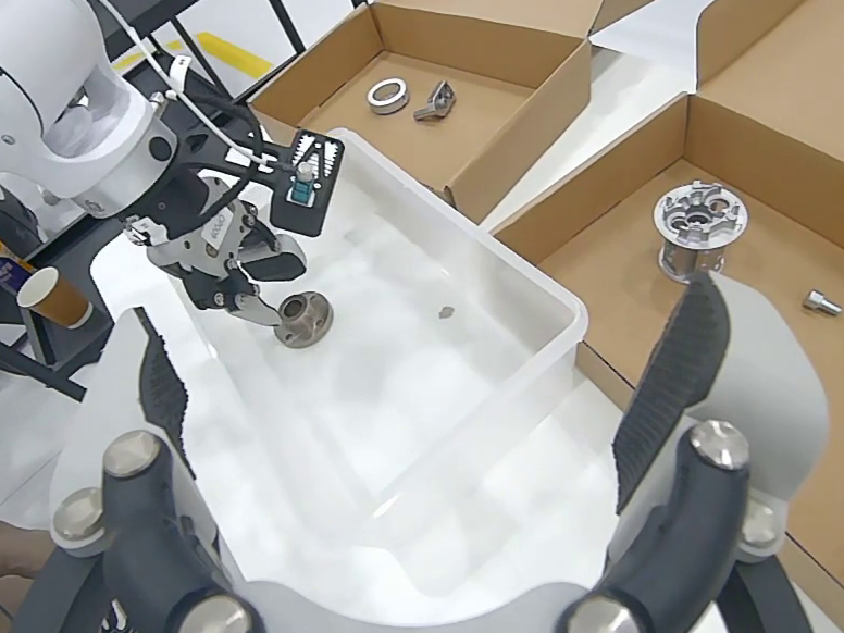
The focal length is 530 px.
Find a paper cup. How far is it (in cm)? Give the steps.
Pixel: (45, 293)
Edges: (29, 278), (78, 326)
Span in pixels = √((78 − 29)² + (326 − 278)²) = 69 px
Real span ≈ 11.4 cm
Depth = focal length × real span ÷ span in pixels = 530 × 11.4 ÷ 69 = 87.6 cm
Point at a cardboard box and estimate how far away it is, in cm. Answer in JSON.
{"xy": [489, 5], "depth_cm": 58.5}
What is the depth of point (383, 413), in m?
0.396
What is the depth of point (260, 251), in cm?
41.6
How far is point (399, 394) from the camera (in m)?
0.402
